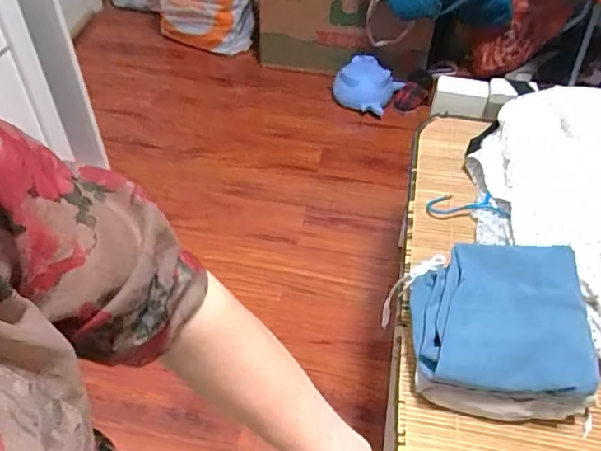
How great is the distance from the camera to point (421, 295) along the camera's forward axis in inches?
27.19

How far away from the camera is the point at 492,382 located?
0.59 meters

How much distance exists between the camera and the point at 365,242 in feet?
4.49

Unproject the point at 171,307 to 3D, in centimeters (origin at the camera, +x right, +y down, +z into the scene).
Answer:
(-8.6, 5.5, 35.2)

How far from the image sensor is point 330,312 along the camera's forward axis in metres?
1.23

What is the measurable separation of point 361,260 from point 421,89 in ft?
2.50

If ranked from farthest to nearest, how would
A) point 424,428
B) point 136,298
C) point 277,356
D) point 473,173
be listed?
point 473,173
point 424,428
point 277,356
point 136,298

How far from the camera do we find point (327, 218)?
4.713 feet

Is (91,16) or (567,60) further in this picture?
(91,16)

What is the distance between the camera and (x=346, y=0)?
167.1cm

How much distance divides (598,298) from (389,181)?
86.4 centimetres

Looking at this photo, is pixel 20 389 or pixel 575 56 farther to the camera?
pixel 575 56

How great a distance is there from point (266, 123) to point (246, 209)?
44.0 centimetres

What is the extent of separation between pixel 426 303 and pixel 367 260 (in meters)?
0.63

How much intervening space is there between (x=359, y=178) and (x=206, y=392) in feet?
3.88

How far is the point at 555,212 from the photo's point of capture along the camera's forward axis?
0.80m

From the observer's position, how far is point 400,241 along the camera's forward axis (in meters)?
1.33

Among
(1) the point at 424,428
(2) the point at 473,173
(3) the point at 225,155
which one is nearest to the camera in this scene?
(1) the point at 424,428

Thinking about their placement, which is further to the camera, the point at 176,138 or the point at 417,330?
the point at 176,138

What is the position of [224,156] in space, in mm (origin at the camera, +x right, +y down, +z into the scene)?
(-231, -210, 1608)

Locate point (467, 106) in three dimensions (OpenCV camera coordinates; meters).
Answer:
(0.326, -0.232, 1.020)

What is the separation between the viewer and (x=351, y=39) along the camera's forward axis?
180.8 cm

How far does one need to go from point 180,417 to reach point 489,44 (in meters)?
1.54
